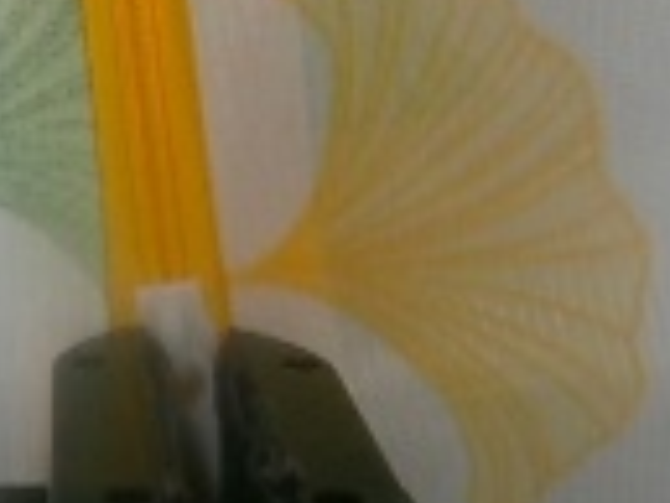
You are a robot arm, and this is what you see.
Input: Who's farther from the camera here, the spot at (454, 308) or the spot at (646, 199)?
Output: the spot at (646, 199)
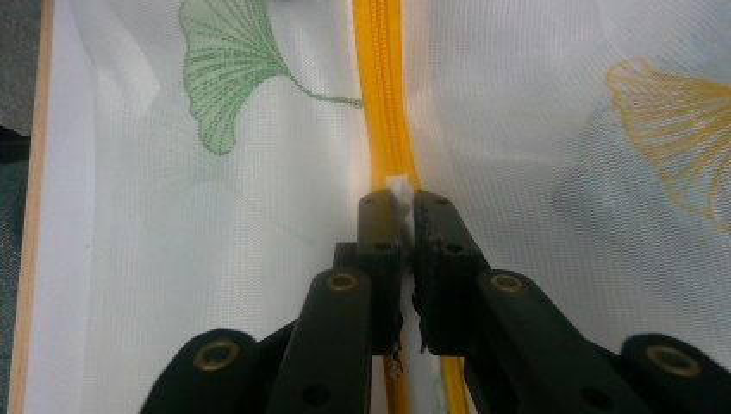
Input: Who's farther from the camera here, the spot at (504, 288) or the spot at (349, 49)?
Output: the spot at (349, 49)
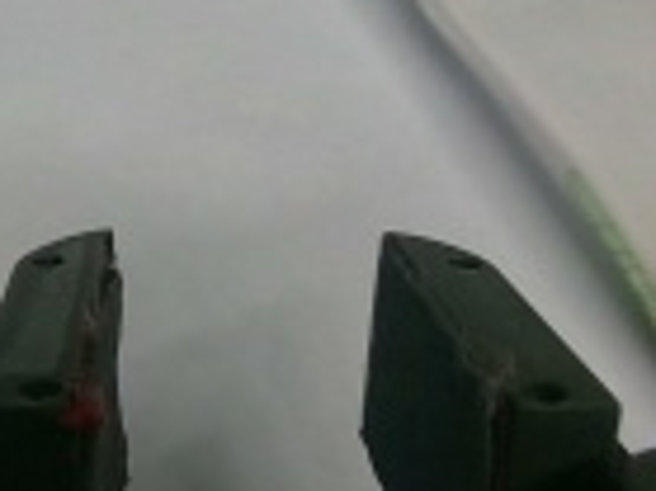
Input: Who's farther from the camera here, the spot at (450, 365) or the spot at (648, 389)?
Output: the spot at (648, 389)
